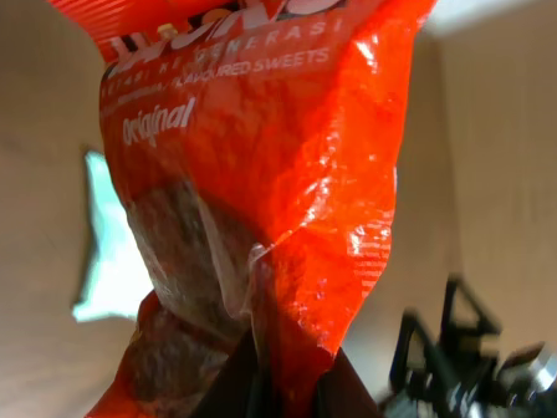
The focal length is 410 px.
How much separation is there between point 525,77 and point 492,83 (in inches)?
2.57

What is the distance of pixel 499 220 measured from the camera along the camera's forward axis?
36.34 inches

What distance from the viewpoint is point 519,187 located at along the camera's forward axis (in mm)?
896

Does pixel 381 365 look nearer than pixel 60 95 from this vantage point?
No

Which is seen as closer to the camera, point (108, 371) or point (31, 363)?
point (31, 363)

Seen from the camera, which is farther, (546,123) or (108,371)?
(546,123)

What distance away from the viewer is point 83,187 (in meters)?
0.346

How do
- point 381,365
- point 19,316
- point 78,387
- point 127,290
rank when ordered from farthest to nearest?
point 381,365, point 127,290, point 78,387, point 19,316

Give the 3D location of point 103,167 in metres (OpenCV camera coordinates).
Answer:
(-0.156, -0.037, 0.360)

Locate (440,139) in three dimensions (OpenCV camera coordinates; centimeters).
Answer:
(38.4, -16.3, 95.1)

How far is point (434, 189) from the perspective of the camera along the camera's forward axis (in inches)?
35.47

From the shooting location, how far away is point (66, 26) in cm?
34.6

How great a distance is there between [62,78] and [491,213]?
908mm

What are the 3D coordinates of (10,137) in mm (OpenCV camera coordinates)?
(-206, -55, 309)

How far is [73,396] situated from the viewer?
1.072ft

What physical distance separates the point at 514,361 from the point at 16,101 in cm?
49.0

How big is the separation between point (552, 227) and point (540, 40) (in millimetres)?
407

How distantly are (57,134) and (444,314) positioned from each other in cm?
45.2

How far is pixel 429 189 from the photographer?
878 mm

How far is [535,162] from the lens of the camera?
875 millimetres

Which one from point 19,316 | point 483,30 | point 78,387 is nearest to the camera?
point 19,316

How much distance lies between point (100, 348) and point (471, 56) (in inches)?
39.03

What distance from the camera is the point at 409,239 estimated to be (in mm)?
789
